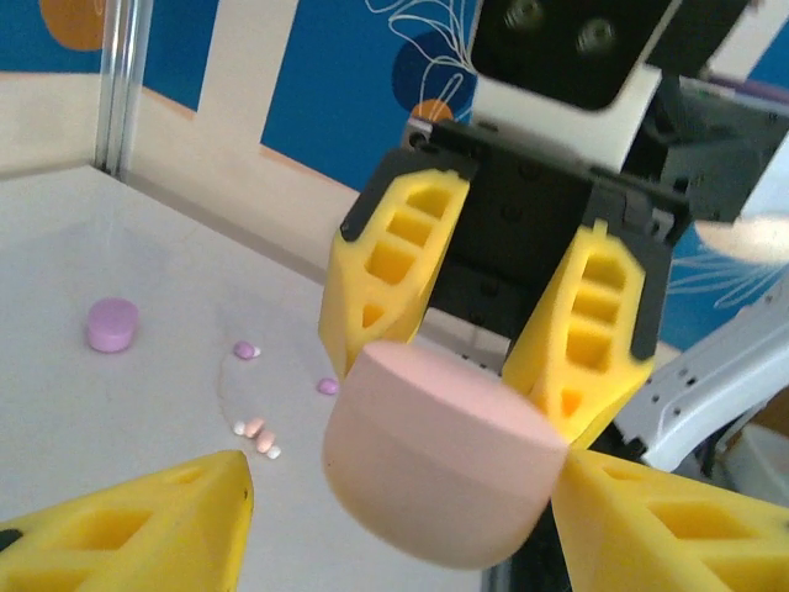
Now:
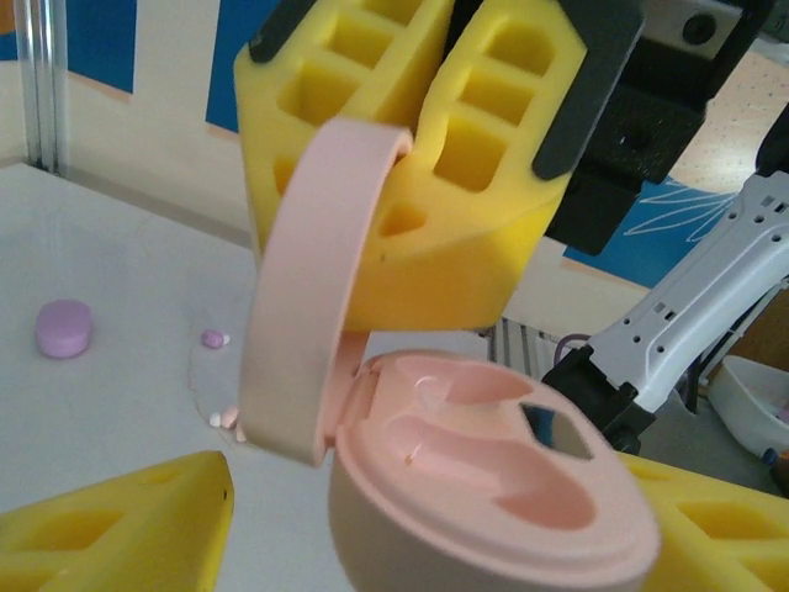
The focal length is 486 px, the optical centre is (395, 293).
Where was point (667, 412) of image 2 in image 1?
[681, 471]
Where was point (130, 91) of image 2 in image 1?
[194, 110]
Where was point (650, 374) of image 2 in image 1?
[662, 434]
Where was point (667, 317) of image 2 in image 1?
[689, 382]
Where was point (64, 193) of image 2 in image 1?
[123, 196]
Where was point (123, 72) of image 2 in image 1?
[191, 91]
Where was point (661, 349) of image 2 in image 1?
[677, 412]
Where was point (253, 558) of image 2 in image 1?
[262, 565]
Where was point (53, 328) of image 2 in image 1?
[103, 324]
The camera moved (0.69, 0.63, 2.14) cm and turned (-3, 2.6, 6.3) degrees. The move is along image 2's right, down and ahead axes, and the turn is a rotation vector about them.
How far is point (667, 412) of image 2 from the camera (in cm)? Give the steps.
In image 1: (681, 471)
Lens distortion: small
Without the rotation = (681, 471) rotated by (3, -2.6, -6.3) degrees = (663, 409)
Parallax in x = 663 − 667 = -4 px, too small to triangulate
Estimated depth ≈ 66.4 cm
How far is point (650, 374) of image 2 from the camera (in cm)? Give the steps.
In image 1: (662, 434)
Lens distortion: small
Without the rotation = (662, 434) rotated by (3, -2.6, -6.3) degrees = (643, 376)
Parallax in x = 643 − 650 = -7 px, too small to triangulate
Estimated depth ≈ 36.1 cm
